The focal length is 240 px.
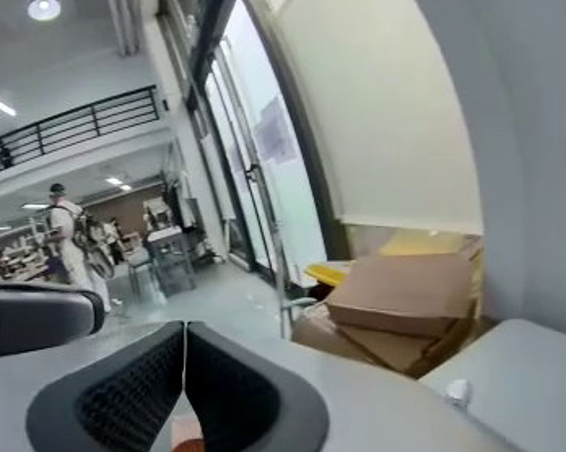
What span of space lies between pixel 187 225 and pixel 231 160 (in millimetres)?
1514

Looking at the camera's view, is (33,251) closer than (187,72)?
No

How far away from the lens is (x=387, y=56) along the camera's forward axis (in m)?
0.86

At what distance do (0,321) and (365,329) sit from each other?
61.9 cm

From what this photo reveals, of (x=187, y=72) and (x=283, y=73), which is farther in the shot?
(x=187, y=72)

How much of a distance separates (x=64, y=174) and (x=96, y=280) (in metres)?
2.55

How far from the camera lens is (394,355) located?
1.557ft

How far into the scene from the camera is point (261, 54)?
1.47 m

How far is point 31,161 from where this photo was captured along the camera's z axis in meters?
2.86

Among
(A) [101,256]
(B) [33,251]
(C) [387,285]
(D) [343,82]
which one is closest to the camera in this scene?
(C) [387,285]

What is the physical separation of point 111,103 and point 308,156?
15.085 feet

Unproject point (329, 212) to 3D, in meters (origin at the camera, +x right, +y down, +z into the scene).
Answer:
(0.267, -0.078, 1.481)

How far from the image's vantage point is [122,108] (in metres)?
3.79

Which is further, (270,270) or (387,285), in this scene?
(270,270)

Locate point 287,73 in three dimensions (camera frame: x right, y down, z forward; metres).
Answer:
(0.074, -0.871, 1.323)

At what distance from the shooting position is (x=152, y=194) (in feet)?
13.94

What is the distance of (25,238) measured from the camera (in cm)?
286.3

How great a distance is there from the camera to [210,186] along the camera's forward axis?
12.335ft

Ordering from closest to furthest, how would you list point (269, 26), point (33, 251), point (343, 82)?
point (343, 82), point (269, 26), point (33, 251)

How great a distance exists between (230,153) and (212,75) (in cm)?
89.0

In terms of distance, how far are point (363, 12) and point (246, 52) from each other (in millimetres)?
1083

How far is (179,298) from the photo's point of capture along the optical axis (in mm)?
2744

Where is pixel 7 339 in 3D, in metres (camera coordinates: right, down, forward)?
(-0.130, 0.064, 0.066)
